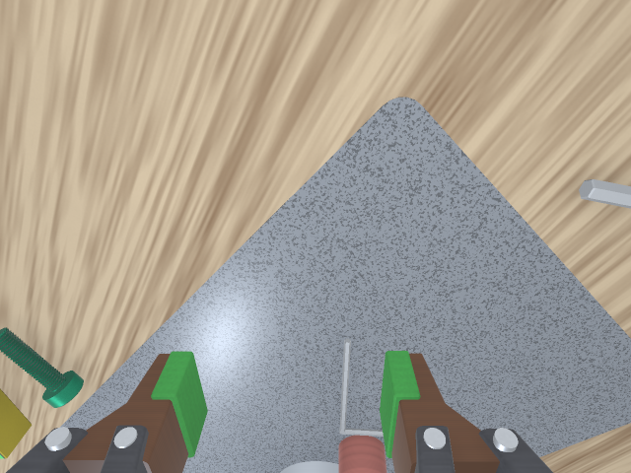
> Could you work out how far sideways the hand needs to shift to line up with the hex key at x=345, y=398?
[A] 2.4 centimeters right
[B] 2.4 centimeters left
A
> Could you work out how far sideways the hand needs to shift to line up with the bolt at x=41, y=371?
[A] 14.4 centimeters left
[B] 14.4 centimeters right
A
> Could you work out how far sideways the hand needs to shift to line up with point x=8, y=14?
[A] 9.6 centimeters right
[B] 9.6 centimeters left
B
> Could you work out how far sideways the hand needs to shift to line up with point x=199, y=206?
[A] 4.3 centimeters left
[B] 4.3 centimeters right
A
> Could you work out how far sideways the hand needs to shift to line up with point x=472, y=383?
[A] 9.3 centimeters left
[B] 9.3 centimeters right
B
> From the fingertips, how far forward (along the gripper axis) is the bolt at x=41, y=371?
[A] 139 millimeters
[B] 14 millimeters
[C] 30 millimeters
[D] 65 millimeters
D
